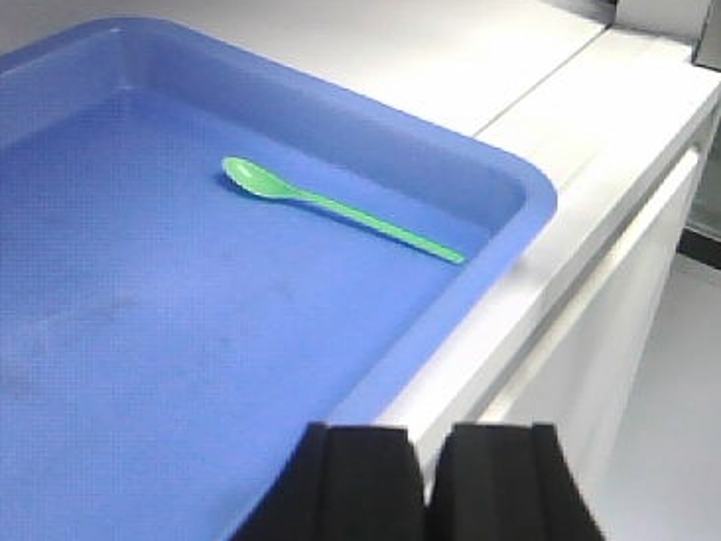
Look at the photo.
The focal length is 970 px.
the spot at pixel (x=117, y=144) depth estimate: 46.2 cm
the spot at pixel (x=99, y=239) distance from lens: 40.7 cm
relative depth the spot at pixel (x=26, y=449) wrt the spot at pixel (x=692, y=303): -122.9 cm
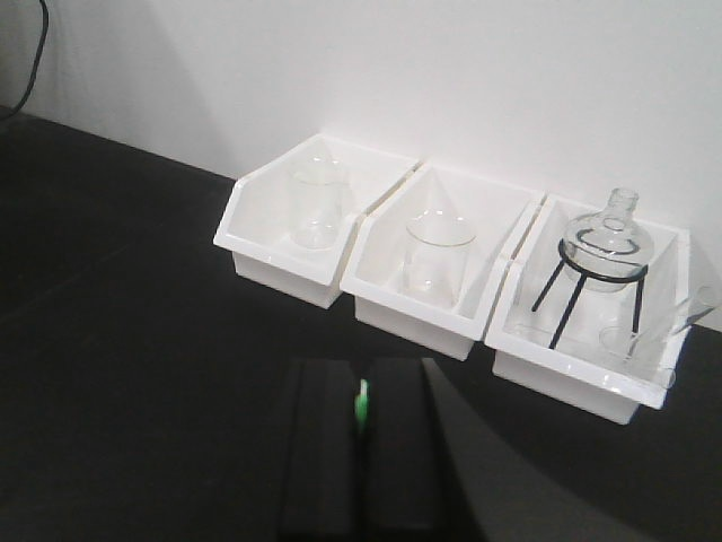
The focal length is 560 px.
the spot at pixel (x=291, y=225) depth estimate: 72.7 cm
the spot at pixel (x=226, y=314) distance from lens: 60.4 cm
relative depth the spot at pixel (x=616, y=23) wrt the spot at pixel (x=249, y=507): 48.0 cm
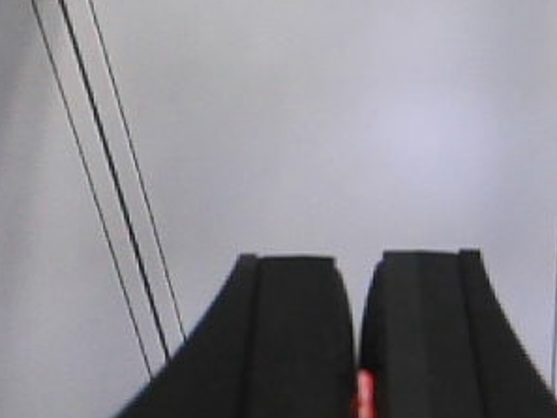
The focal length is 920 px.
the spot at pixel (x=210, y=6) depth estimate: 76.5 cm
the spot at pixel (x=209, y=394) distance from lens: 9.1 cm
